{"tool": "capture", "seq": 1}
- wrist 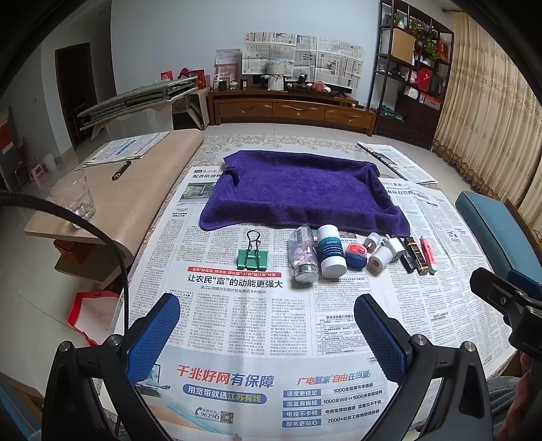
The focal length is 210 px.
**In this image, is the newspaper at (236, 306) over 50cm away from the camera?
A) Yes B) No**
B) No

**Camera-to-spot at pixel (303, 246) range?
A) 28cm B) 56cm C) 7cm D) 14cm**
A) 28cm

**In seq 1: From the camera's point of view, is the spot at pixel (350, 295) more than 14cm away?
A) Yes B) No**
A) Yes

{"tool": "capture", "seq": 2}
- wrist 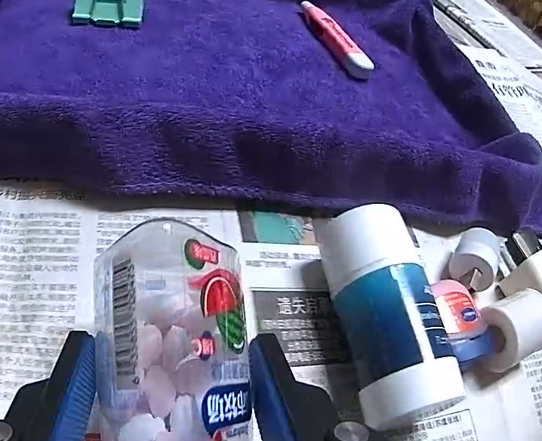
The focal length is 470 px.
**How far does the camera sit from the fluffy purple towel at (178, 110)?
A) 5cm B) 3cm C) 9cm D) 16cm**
D) 16cm

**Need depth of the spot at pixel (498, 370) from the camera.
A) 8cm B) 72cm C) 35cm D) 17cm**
D) 17cm

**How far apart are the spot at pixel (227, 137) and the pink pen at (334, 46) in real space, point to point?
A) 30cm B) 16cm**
B) 16cm

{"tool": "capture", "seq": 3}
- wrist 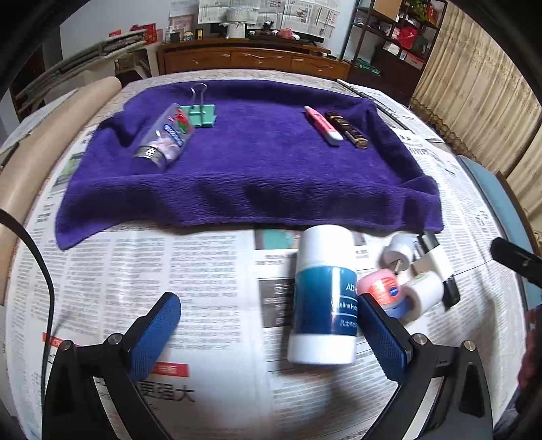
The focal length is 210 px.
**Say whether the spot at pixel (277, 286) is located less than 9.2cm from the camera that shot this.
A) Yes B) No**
B) No

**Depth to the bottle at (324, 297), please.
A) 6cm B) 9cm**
B) 9cm

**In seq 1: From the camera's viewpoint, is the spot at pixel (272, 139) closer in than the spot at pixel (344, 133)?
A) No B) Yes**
B) Yes

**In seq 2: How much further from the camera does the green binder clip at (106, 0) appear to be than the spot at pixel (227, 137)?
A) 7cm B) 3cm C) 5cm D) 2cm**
A) 7cm

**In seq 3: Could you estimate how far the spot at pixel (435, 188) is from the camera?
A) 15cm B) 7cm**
A) 15cm

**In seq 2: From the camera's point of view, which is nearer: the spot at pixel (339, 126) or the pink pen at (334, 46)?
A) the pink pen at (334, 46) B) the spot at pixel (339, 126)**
B) the spot at pixel (339, 126)

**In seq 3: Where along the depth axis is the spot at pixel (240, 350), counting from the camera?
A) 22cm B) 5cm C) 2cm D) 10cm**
D) 10cm

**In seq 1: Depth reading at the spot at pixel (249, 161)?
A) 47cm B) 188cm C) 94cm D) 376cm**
A) 47cm

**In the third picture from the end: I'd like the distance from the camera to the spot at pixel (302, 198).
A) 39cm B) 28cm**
A) 39cm

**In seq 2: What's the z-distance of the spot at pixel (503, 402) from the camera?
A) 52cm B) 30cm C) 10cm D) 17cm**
D) 17cm

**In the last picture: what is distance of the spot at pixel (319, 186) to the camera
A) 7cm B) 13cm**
B) 13cm

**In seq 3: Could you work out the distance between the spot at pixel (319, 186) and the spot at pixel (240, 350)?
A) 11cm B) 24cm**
A) 11cm

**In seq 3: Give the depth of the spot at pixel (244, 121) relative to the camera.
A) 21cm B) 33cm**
A) 21cm

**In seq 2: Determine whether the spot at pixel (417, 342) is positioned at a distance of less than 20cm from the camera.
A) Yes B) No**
A) Yes

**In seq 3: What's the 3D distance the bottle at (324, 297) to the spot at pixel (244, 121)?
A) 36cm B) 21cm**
B) 21cm

